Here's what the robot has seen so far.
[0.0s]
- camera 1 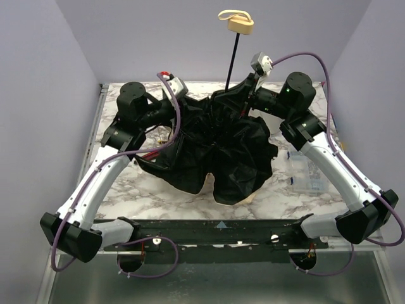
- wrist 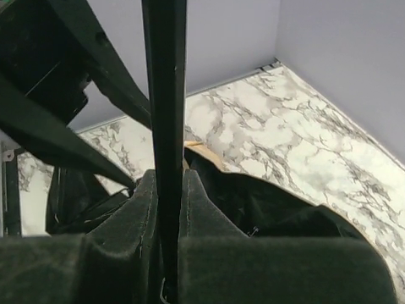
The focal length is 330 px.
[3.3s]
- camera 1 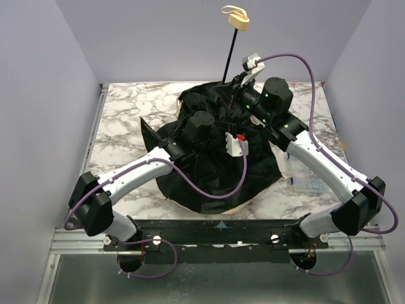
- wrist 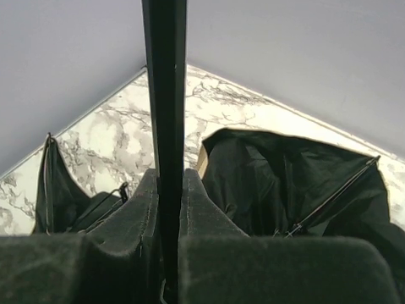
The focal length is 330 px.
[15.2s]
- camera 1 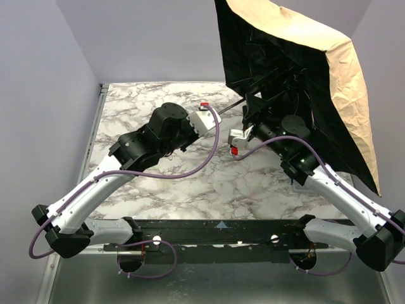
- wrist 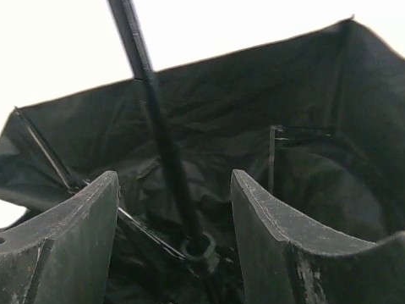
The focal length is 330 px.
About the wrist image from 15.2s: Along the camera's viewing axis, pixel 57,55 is 59 cm out.
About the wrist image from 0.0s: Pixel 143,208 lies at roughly 10 cm from the camera.
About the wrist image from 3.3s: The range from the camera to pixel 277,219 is 42 cm.
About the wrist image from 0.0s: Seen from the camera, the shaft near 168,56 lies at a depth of 7 cm.
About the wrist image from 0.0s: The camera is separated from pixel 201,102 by 81 cm.
